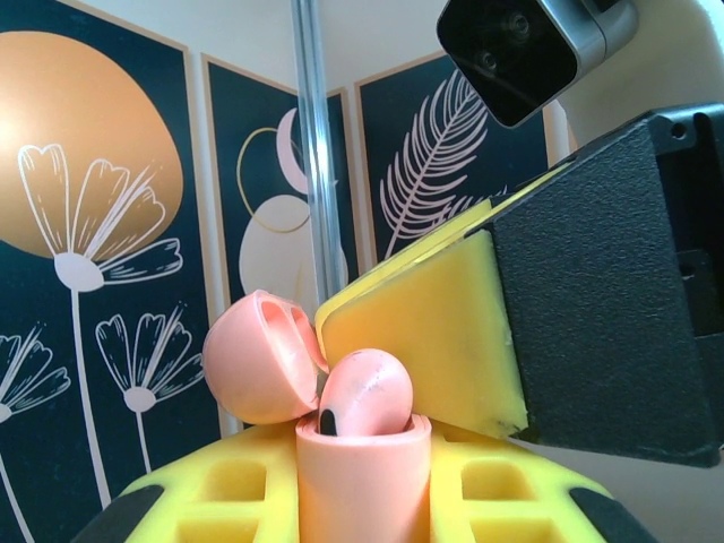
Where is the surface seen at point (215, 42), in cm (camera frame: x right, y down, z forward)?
(-22.7, -36.4, 69.8)

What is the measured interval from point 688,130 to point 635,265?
0.101ft

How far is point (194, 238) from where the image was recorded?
25.17 inches

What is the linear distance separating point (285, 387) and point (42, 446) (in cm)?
53.1

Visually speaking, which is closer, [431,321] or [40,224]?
[431,321]

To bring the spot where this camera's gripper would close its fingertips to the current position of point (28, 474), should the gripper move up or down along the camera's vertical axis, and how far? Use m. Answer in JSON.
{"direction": "down", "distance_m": 0.170}

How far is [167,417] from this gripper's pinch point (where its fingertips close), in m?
0.572

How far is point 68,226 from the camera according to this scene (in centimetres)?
50.1

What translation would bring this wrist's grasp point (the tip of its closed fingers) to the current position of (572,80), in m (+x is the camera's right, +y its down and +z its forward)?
(0.053, -0.083, 0.019)

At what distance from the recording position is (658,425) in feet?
0.246

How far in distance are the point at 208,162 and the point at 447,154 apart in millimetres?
379

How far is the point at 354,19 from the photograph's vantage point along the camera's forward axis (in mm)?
821

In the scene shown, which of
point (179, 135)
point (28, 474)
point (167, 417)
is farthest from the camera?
point (179, 135)

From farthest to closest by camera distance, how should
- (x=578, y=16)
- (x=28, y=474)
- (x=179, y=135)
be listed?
(x=179, y=135)
(x=28, y=474)
(x=578, y=16)

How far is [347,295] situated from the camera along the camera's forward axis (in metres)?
0.121

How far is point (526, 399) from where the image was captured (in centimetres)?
7.3

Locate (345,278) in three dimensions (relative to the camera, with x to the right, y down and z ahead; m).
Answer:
(-0.027, 0.009, 0.862)

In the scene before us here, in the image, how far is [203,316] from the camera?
64.2 cm

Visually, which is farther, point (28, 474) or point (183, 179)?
point (183, 179)

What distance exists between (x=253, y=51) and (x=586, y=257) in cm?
81.8

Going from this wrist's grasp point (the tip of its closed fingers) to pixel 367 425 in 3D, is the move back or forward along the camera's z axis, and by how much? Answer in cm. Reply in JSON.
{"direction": "back", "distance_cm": 2.6}

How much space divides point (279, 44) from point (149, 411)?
0.662m

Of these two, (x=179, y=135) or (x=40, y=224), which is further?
(x=179, y=135)

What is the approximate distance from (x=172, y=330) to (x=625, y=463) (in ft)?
2.137

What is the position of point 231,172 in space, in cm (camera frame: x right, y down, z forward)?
(-20.3, -16.0, 70.4)

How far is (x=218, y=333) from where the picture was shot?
7.6cm

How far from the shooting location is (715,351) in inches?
3.27
